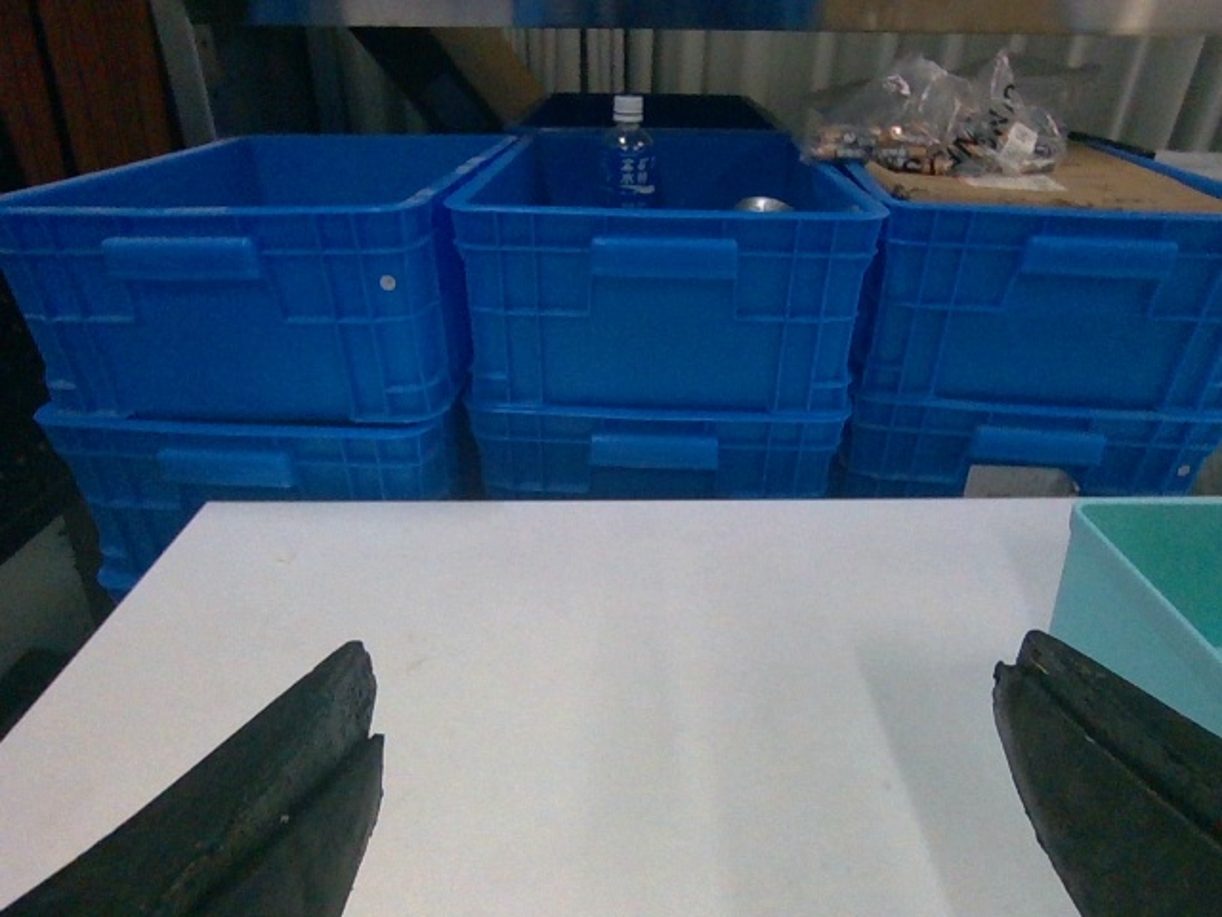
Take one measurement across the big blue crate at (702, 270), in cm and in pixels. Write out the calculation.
Real span: about 28.9 cm
Edge pixels: (467, 265), (862, 274)
Apparent span = sqrt((862 - 467)^2 + (274 - 265)^2) = 395 px
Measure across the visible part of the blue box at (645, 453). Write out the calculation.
Real span: about 29.2 cm
Edge pixels: (481, 450), (832, 457)
Apparent span = sqrt((832 - 481)^2 + (457 - 450)^2) = 351 px
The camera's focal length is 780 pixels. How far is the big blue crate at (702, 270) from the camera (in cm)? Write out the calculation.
Distance from the camera = focal length * real span / apparent span = 780 * 28.9 / 395 = 57.1 cm
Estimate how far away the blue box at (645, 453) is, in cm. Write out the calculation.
Distance from the camera = focal length * real span / apparent span = 780 * 29.2 / 351 = 64.9 cm
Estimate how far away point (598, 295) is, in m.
0.572
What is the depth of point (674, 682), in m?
0.437
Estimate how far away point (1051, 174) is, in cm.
76.9
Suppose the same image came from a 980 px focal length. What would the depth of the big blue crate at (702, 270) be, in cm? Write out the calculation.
Distance from the camera = focal length * real span / apparent span = 980 * 28.9 / 395 = 71.7 cm
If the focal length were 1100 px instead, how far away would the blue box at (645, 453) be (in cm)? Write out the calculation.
Distance from the camera = focal length * real span / apparent span = 1100 * 29.2 / 351 = 91.5 cm
